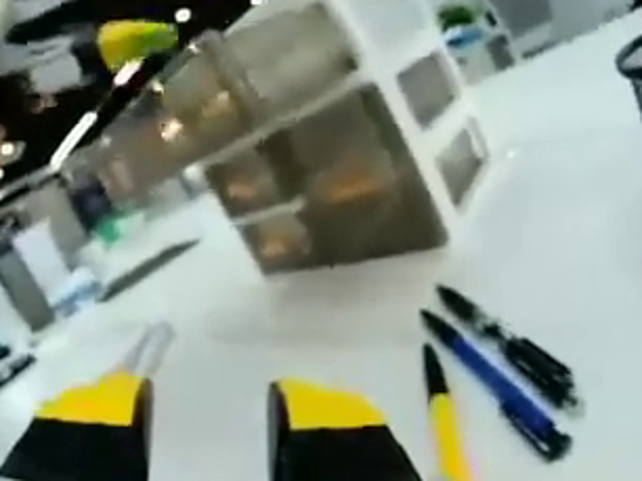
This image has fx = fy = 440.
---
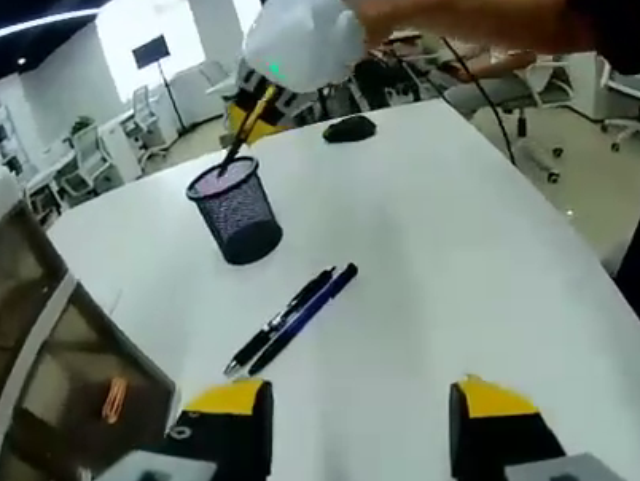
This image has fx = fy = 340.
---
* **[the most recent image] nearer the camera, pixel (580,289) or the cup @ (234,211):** pixel (580,289)
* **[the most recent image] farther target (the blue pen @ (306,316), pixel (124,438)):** the blue pen @ (306,316)
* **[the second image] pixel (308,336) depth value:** 28.1 cm
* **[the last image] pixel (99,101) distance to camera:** 417.0 cm
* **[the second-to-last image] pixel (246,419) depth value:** 25.4 cm
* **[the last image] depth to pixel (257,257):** 38.5 cm
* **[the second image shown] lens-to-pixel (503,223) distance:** 31.5 cm
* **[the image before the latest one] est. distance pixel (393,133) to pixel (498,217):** 11.5 cm
